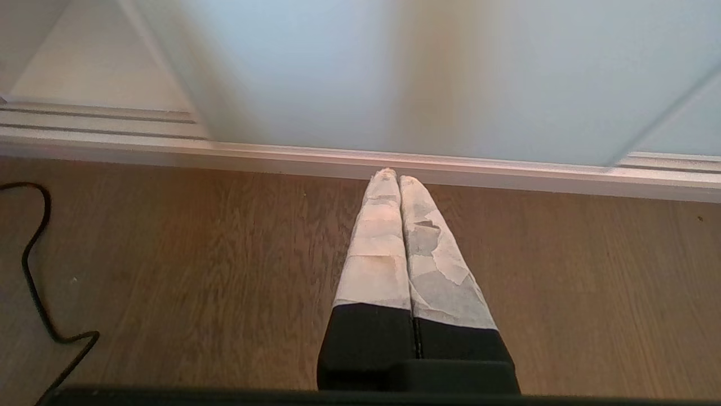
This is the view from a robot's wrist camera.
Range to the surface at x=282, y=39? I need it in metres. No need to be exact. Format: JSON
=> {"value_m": 0.51}
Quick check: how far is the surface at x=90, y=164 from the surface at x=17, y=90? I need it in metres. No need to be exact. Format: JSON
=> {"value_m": 0.23}
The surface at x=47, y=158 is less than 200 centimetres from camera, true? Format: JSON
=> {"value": true}
